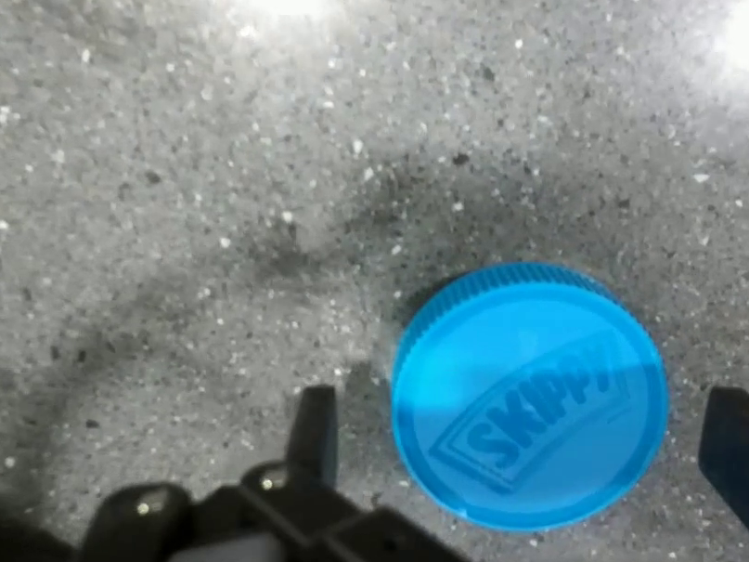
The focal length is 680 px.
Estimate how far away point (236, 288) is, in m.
0.185
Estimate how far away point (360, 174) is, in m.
0.175
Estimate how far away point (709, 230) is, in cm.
17.9
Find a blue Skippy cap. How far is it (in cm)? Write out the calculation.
Location: (530, 391)
Opposite edges: (392, 397), (667, 397)
Apparent size = 667 - 392 = 275 px
Real size: about 6.8 cm
Depth = focal length * real size / apparent size = 680 * 6.8 / 275 = 16.8 cm
